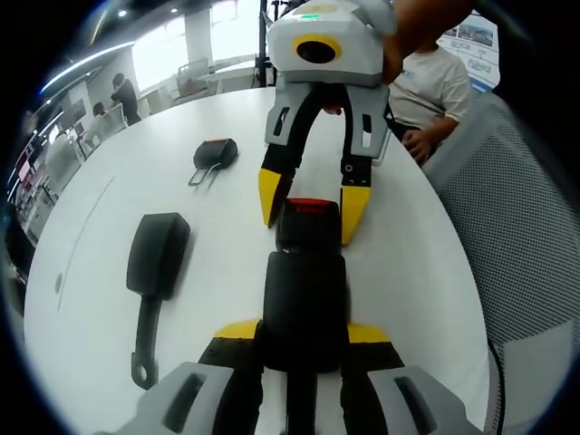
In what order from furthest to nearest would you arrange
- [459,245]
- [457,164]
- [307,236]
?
1. [457,164]
2. [459,245]
3. [307,236]

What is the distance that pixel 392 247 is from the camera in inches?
6.30

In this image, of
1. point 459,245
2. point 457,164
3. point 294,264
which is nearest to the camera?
point 294,264

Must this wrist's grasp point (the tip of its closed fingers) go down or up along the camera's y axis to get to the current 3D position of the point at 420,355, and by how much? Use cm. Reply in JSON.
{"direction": "down", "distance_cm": 3.2}

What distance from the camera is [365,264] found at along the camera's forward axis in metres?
0.151

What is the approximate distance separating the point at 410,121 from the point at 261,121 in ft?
2.360

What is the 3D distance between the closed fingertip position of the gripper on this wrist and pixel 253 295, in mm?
44

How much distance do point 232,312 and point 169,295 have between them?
0.193ft

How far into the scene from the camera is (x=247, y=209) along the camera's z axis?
0.599 feet

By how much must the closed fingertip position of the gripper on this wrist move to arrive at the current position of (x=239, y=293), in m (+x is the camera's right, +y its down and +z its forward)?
(-0.048, -0.016, 0.020)

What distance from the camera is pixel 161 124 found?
380mm

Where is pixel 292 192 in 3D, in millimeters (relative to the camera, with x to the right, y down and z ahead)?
(-7, -45, 197)

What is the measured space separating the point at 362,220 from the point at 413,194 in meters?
0.091

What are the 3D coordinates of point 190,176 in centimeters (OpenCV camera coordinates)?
(-14.3, -7.8, 21.8)

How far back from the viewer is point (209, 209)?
18.3cm

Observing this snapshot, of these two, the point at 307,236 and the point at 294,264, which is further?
the point at 307,236

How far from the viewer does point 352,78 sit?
0.341 ft

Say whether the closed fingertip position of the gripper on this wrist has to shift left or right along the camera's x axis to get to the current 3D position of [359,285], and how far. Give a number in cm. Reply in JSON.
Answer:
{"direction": "right", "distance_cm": 4.3}

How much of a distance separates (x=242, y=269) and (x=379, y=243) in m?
0.119

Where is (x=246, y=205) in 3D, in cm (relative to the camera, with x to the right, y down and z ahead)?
(-5.2, -3.0, 18.6)

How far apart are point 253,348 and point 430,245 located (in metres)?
0.180

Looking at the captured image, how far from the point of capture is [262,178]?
0.157m

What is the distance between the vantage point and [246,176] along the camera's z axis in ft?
0.698

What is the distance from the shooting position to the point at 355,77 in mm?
102

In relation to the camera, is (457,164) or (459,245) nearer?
(459,245)

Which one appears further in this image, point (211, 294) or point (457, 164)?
point (457, 164)

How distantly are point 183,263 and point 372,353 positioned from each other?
6.20 inches
